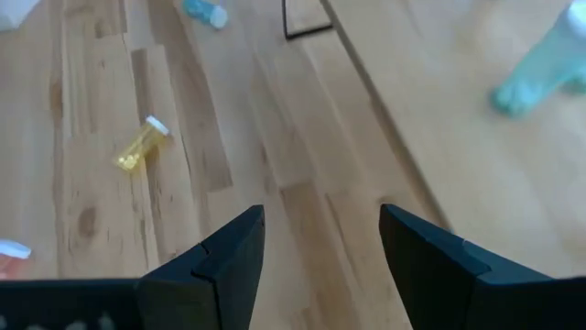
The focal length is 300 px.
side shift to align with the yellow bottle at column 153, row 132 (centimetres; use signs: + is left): 17.1
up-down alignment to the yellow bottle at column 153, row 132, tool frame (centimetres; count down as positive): 2.5
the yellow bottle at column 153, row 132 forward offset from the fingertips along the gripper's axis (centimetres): 21.9
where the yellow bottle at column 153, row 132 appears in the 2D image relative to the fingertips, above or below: above
